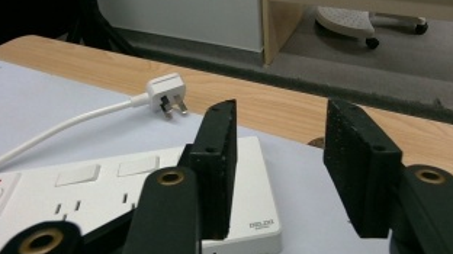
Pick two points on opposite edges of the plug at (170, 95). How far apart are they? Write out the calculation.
Real size ≈ 3.3 cm
Opposite edges: (152, 102), (185, 91)
Size in pixels = √((185 - 152)² + (102 - 91)²) = 35 px
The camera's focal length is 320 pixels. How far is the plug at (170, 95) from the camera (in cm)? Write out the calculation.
Depth = focal length × real size / size in pixels = 320 × 3.3 / 35 = 30.2 cm
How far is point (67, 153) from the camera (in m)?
0.281
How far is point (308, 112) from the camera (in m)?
0.343
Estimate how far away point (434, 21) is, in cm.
184.3
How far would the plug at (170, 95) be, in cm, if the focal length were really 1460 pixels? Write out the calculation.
Depth = focal length × real size / size in pixels = 1460 × 3.3 / 35 = 137.7 cm
